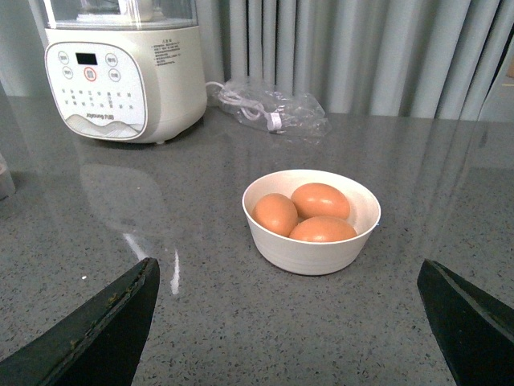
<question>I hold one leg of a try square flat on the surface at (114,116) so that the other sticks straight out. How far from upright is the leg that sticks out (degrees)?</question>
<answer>90</answer>
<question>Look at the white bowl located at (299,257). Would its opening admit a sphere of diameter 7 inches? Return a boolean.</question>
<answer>false</answer>
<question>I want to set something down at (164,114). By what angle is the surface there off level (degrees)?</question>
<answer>87</answer>
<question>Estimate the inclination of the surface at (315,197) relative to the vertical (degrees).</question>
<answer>60</answer>
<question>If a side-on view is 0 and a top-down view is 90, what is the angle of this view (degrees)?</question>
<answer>30</answer>
